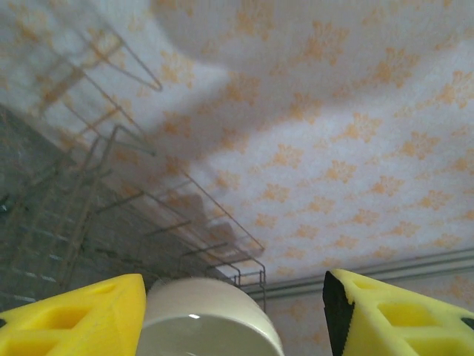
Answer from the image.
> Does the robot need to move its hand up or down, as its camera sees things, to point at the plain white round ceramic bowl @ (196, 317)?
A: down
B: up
A: down
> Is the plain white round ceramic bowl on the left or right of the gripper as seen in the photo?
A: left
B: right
A: left
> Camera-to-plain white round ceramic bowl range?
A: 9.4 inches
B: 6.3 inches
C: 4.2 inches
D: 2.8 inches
B: 6.3 inches
